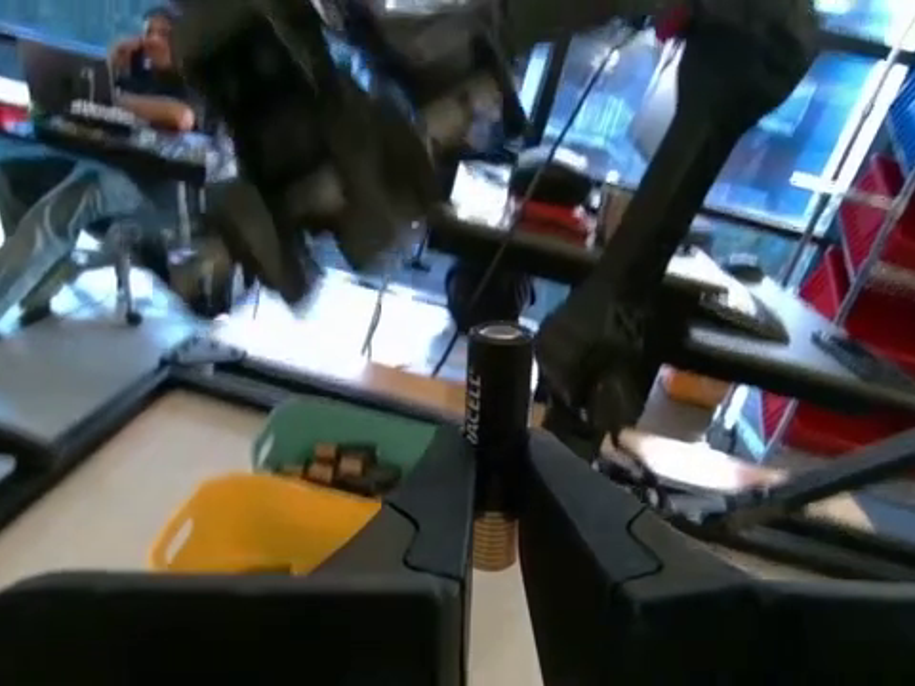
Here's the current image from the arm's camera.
Input: For a grab at the centre of this view, which way should the robot correct to get the green tray located at (311, 420), left or right?
Output: left
Input: In an unaltered print of this photo, which half, left or right, should you tell a friend to check for the part of the green tray located at (311, 420)?
Output: left
